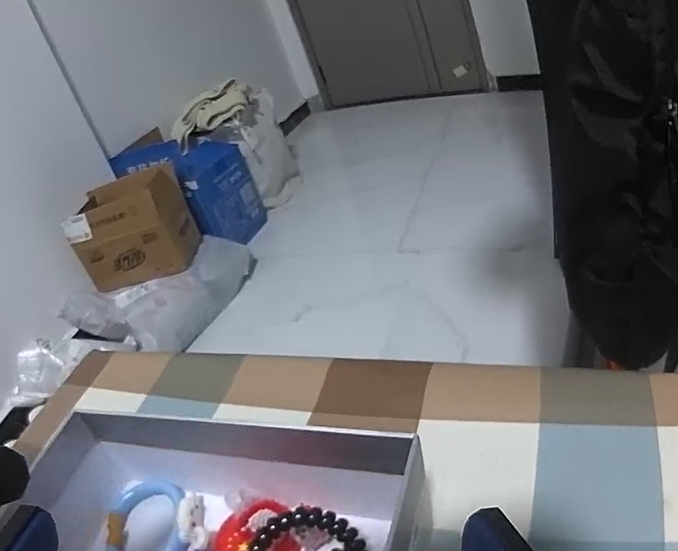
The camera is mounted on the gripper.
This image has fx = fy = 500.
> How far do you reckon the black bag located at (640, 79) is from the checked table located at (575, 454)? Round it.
roughly 9 inches
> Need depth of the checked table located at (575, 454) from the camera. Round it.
8 inches.
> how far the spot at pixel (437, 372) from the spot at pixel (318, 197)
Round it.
They're about 54 inches apart.
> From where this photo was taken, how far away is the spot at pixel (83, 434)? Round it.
Looks like 9 inches.
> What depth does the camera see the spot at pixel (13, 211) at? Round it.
Depth: 40 inches.
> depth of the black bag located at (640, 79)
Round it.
I'd estimate 11 inches.
